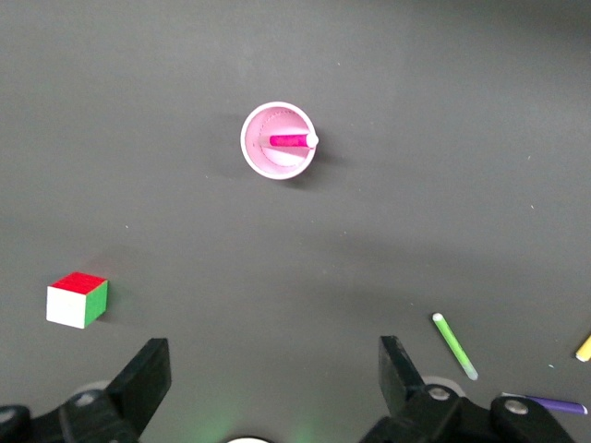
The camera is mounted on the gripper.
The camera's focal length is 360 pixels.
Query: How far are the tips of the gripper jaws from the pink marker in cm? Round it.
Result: About 32 cm.
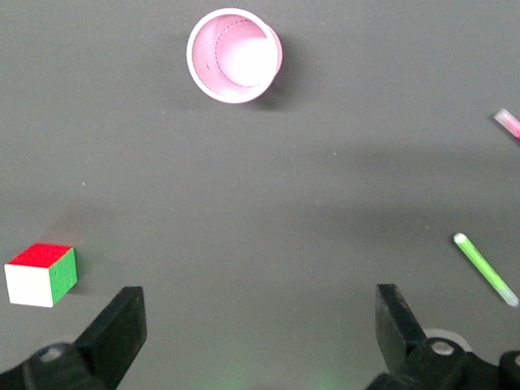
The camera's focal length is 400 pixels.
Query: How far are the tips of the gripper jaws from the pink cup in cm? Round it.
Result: About 37 cm.
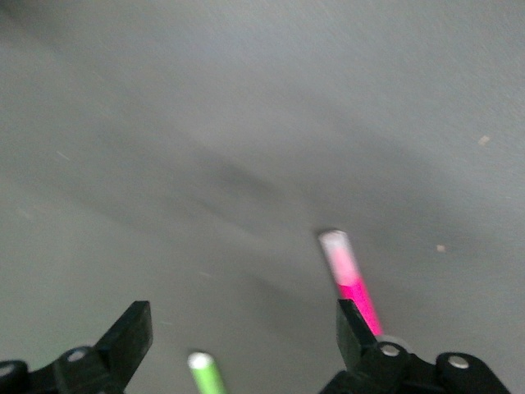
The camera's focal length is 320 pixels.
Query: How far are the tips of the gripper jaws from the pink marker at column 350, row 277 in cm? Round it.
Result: About 9 cm.
